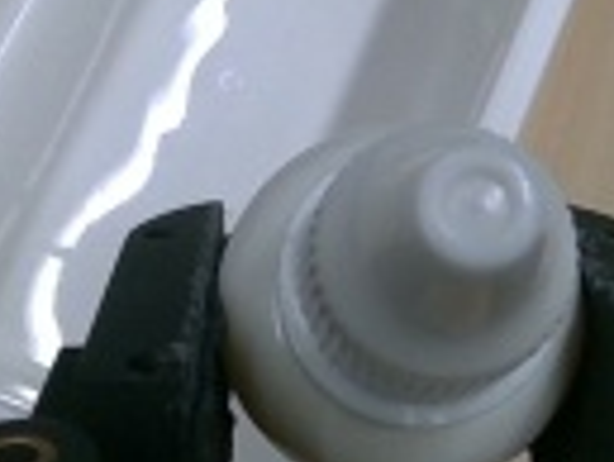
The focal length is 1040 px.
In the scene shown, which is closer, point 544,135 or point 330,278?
point 330,278

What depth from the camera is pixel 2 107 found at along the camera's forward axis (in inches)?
12.93

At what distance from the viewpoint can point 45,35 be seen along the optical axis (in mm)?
334

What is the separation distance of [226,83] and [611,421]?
0.834 feet

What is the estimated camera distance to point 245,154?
1.048 ft

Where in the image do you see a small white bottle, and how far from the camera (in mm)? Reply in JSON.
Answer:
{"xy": [406, 311], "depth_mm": 80}

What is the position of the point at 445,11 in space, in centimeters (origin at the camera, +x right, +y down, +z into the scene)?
(4.4, -7.0, 32.8)

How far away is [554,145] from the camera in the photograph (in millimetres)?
315

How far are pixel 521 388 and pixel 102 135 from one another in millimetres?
254

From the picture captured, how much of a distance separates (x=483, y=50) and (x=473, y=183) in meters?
0.257

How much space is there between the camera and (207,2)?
33.5cm

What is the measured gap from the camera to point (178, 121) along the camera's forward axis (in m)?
0.324

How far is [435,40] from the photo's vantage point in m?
0.326

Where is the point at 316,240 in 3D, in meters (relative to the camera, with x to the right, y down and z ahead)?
(0.001, 0.001, 0.085)

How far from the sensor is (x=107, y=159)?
1.057 ft

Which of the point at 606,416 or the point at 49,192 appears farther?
the point at 49,192
